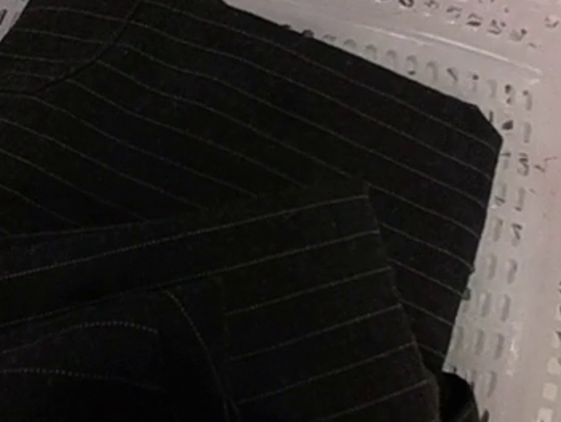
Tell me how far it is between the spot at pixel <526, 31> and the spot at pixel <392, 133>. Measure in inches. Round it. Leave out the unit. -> 3
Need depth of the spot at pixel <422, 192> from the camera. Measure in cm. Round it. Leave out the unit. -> 20
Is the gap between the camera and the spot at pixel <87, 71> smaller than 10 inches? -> yes
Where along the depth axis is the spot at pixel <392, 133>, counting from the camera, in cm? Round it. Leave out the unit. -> 21
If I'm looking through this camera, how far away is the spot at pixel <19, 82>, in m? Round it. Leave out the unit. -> 0.20
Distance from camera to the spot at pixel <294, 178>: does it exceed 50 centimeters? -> no
